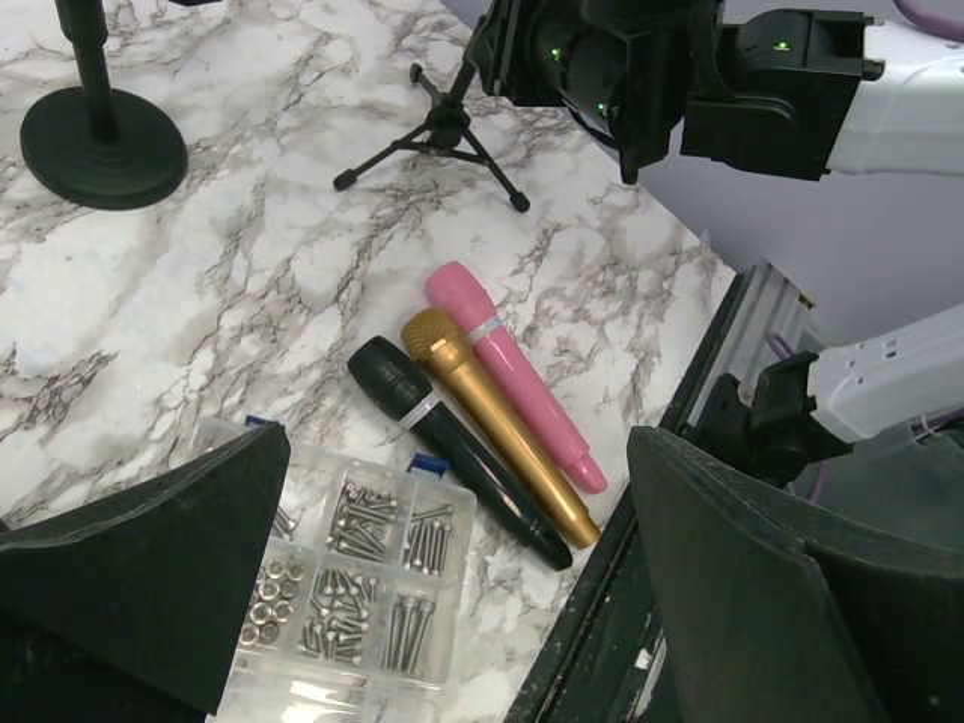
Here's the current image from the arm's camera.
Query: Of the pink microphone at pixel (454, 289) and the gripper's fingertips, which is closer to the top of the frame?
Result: The pink microphone at pixel (454, 289).
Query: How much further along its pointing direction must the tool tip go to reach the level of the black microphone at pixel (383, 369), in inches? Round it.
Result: 8 inches.
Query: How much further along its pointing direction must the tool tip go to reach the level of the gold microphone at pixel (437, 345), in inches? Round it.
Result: 9 inches.
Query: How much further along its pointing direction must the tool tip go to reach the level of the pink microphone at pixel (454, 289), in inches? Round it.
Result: 11 inches.
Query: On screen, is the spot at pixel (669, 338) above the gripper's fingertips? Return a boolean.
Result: True.
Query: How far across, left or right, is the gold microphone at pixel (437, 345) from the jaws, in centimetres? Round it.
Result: 3 centimetres to the left.
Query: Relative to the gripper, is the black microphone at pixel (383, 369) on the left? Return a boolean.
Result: True
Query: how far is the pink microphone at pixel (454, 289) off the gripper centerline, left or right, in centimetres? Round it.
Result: 2 centimetres to the left.
